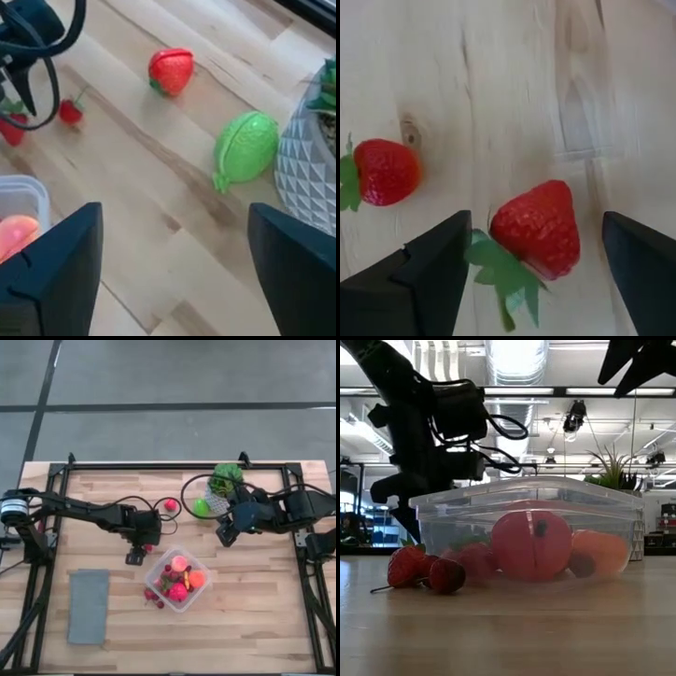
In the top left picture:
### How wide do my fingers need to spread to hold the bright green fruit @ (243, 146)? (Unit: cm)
5.3 cm

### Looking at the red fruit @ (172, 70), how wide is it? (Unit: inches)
1.9 in

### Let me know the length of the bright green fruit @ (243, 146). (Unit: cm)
8.0 cm

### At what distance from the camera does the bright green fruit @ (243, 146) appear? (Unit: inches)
13.5 in

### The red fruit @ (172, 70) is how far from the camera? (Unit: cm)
38.3 cm

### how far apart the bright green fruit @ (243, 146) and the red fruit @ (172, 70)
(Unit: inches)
4.3 in

